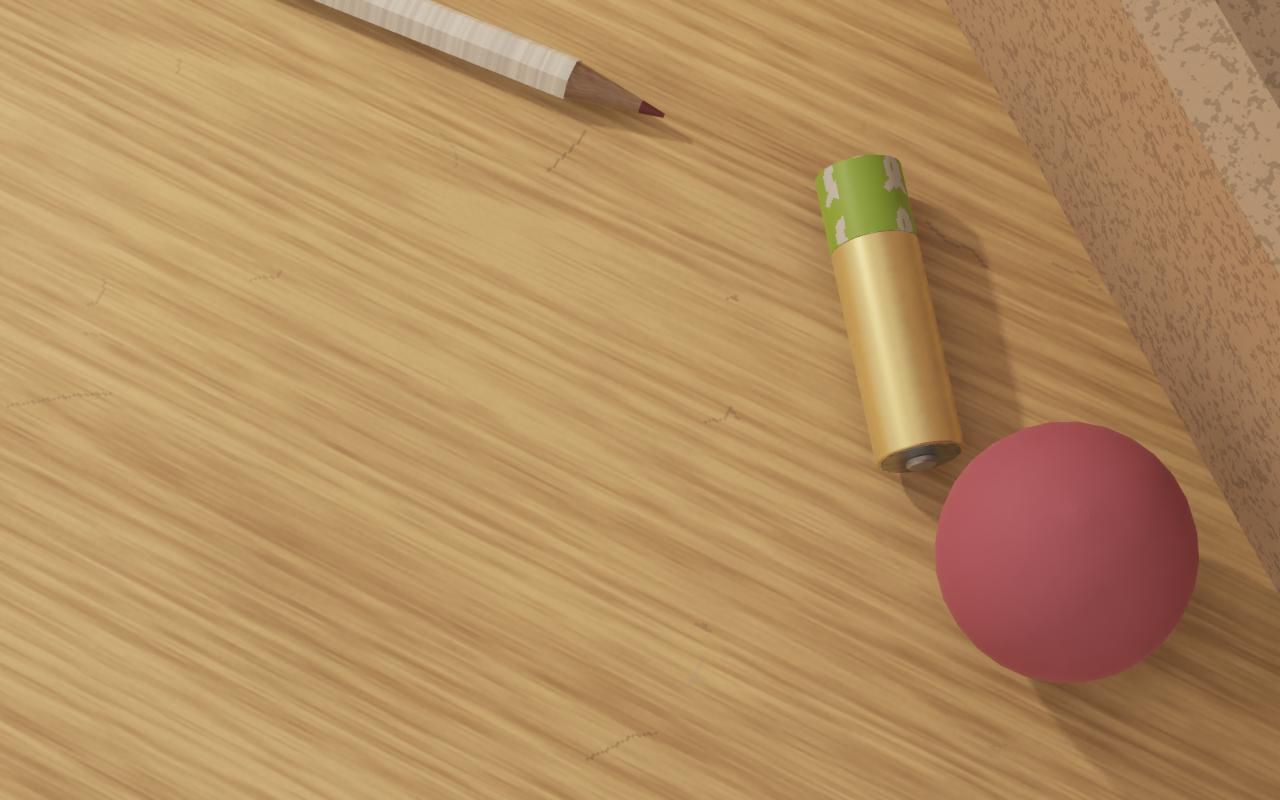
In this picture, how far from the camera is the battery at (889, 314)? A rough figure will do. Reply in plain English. Looks like 50 cm.
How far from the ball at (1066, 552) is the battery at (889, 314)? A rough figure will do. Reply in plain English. Looks like 6 cm.
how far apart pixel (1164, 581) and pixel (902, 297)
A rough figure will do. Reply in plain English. I get 7 cm.
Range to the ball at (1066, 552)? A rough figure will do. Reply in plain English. The depth is 46 cm.
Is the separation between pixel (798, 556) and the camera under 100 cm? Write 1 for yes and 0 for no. 1
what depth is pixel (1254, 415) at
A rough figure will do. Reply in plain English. It's roughly 48 cm from the lens.
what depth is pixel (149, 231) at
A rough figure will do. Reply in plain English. 52 cm from the camera.
